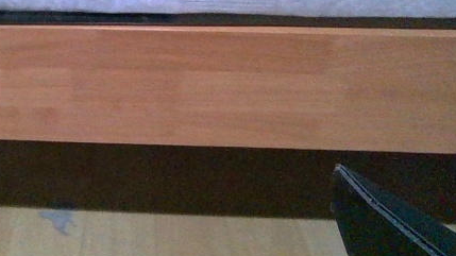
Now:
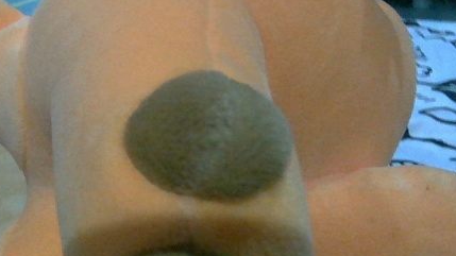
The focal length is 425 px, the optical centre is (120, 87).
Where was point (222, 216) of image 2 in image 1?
moved
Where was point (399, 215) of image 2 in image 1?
out of view
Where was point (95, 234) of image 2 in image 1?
moved
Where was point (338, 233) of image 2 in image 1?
out of view
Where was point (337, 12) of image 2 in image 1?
out of view
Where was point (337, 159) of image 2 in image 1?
out of view
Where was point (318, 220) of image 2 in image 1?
out of view
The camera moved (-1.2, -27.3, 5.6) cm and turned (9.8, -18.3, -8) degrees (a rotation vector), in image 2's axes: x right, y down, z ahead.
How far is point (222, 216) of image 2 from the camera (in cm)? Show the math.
Same point in image 1: it moved, so can't triangulate
Estimated depth ≈ 6.3 cm
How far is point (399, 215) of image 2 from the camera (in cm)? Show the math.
Same point in image 1: out of view, so can't triangulate
Estimated depth ≈ 9.8 cm
